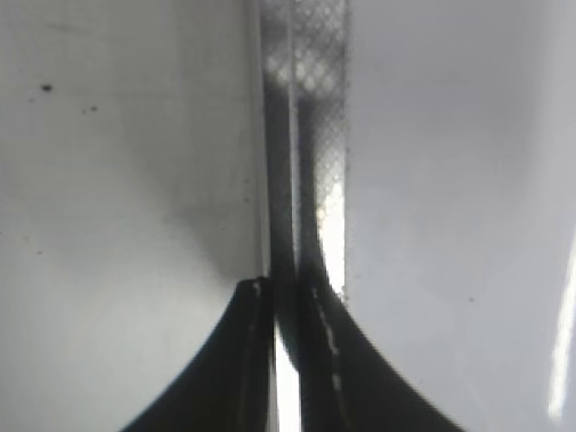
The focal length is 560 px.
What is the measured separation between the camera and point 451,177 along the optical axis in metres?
0.119

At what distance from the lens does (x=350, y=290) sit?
128 millimetres

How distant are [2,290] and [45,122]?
0.040 metres

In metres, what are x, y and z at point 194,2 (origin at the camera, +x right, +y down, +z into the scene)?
(-0.017, -0.039, 0.099)

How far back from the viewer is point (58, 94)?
0.344 ft

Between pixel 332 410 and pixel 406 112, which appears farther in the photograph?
pixel 406 112

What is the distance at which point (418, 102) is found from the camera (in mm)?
111

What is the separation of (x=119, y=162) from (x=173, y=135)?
0.013 meters

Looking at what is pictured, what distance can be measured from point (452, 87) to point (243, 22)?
0.140ft

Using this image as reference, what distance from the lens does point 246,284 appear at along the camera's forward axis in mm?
115

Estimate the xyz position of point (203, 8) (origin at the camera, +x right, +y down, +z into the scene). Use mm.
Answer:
(-15, -38, 100)

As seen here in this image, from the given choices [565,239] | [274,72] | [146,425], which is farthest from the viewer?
[565,239]

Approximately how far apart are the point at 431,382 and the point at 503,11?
0.091m

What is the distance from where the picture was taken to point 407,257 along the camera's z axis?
125 mm

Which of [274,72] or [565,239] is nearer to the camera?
[274,72]

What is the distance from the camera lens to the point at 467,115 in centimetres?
11.4

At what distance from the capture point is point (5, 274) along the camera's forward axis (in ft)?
0.394

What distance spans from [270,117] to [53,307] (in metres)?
0.066

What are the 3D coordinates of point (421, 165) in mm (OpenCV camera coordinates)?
(27, -10, 116)

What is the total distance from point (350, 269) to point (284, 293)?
0.051 feet

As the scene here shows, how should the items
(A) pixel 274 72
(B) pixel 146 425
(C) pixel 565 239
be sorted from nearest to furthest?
(B) pixel 146 425 < (A) pixel 274 72 < (C) pixel 565 239

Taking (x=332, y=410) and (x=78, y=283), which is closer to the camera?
(x=332, y=410)

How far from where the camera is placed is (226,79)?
107 mm
